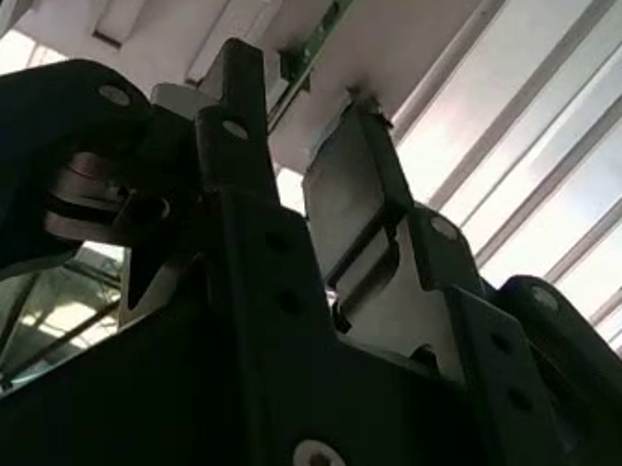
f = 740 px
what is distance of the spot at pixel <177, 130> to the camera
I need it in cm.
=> 11.7 centimetres
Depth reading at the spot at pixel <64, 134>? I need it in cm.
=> 9.6 centimetres
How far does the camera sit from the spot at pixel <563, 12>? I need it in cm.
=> 30.9 centimetres
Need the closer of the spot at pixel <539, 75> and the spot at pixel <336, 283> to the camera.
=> the spot at pixel <336, 283>
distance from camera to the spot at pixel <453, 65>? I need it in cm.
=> 32.3 centimetres
